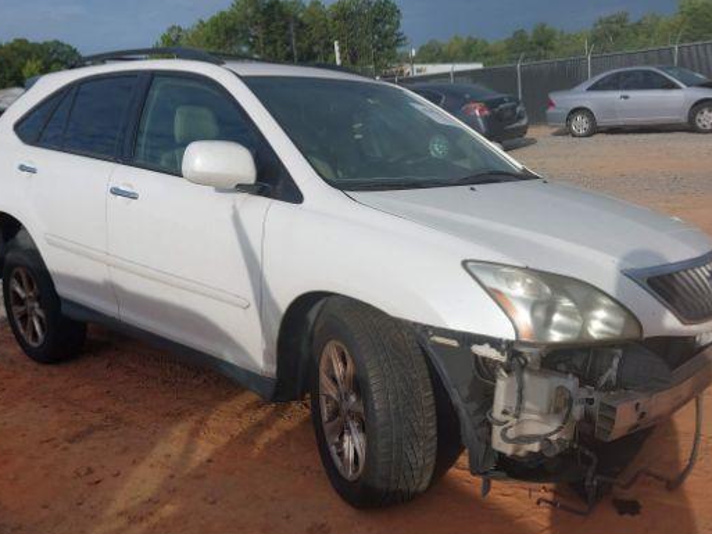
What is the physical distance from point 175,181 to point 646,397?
2356mm

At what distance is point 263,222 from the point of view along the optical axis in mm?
3210

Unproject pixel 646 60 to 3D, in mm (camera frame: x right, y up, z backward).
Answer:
(8871, 6320, -22949)

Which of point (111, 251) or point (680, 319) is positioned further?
point (111, 251)

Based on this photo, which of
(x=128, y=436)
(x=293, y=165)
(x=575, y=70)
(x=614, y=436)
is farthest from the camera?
(x=575, y=70)

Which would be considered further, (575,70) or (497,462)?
(575,70)

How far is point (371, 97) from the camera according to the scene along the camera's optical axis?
162 inches

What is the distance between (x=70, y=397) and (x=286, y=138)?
7.23 ft

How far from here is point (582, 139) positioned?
689 inches

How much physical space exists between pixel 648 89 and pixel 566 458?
614 inches

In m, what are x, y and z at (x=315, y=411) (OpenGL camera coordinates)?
(-0.18, -0.63, -3.24)

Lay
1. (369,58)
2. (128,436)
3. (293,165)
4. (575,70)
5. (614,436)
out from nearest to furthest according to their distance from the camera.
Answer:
(614,436) → (293,165) → (128,436) → (575,70) → (369,58)

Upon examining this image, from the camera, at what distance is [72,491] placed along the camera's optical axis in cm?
334

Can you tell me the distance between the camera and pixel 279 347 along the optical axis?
3.23m

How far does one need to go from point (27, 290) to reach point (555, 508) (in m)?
3.57

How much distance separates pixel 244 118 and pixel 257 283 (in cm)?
82

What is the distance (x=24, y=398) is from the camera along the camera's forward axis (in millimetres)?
4430

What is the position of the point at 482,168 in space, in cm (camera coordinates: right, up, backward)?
(65, 51, -387)

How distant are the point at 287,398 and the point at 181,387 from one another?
4.27ft

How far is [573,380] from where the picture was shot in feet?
8.15

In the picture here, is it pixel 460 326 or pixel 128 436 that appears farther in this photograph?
pixel 128 436

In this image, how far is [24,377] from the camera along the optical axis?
4.76 meters

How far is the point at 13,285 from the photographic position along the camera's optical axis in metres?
4.93
